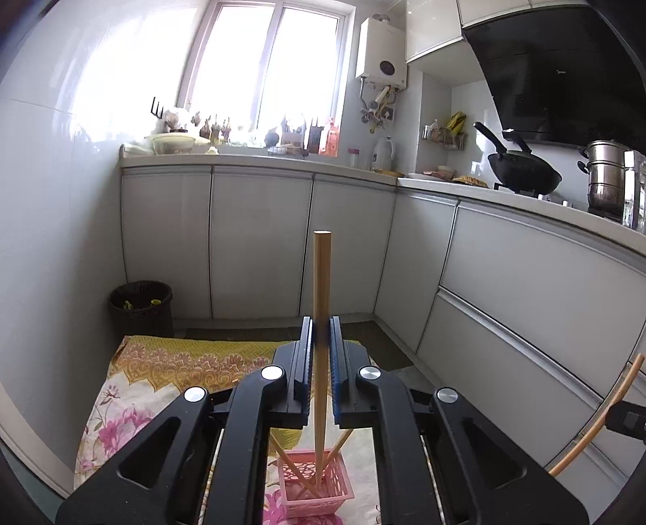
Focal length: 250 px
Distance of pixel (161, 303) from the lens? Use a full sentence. The distance from the camera to pixel (161, 303) is 69.1 centimeters.
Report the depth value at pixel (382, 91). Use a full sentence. Along the camera's viewing axis, pixel (382, 91) is 135.1 centimeters out.
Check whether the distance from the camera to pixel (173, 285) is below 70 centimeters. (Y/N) N
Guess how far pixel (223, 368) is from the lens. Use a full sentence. Pixel (223, 368) sits 45.8 centimeters from the camera.
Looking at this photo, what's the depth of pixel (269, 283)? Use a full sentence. The depth of pixel (269, 283) is 105.6 centimeters.
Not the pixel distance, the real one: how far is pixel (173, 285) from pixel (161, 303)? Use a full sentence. Measured in 3D, the distance from pixel (173, 285) to pixel (161, 303) is 24.8 centimeters.
